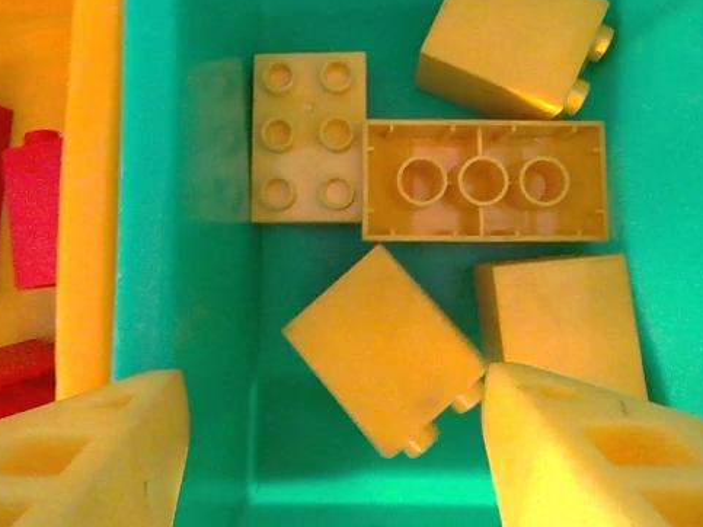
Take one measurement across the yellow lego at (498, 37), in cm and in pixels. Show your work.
True size: about 3.8 cm
Endpoints: (438, 13), (580, 71)
Size in pixels = sqrt((580 - 438)^2 + (71 - 13)^2) = 153 px
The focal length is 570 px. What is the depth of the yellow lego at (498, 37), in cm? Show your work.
Depth = focal length * true size / size in pixels = 570 * 3.8 / 153 = 14.2 cm
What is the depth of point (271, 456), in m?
0.17
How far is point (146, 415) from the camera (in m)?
0.07
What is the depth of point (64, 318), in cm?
10.1
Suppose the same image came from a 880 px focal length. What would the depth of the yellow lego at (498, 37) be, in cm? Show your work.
Depth = focal length * true size / size in pixels = 880 * 3.8 / 153 = 21.9 cm
